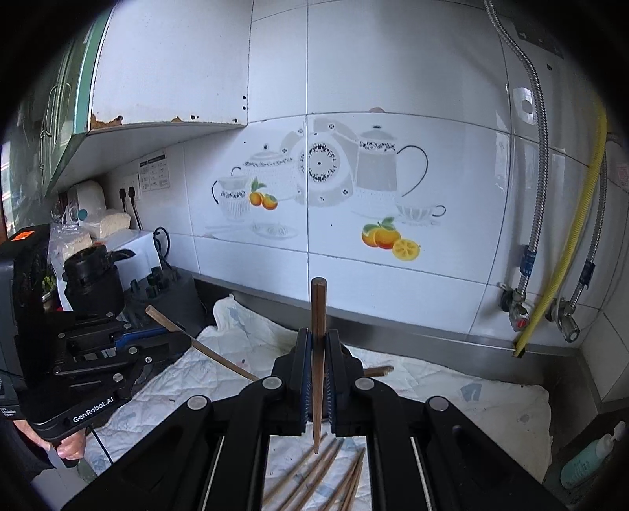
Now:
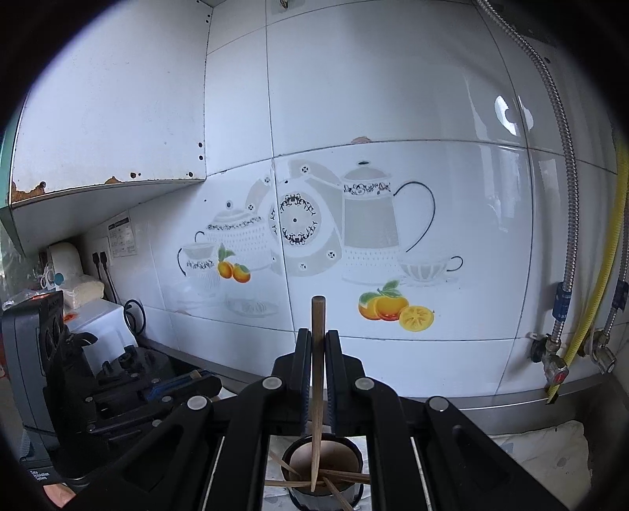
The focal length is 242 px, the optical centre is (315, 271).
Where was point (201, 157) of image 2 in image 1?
[244, 108]
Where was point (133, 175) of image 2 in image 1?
[192, 117]
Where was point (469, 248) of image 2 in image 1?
[452, 201]
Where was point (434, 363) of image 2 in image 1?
[417, 292]
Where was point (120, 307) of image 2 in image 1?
[150, 233]
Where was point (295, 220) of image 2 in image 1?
[319, 163]
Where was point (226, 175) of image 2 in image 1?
[265, 124]
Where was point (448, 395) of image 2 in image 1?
[428, 324]
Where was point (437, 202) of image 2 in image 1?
[430, 163]
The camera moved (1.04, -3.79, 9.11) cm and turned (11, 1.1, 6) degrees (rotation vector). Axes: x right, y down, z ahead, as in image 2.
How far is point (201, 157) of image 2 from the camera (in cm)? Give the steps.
Same point in image 1: (244, 108)
Lens distortion: too large to triangulate
Estimated depth: about 31.4 cm
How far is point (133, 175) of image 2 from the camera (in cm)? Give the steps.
Same point in image 1: (192, 117)
Lens distortion: too large to triangulate
Estimated depth: about 20.8 cm
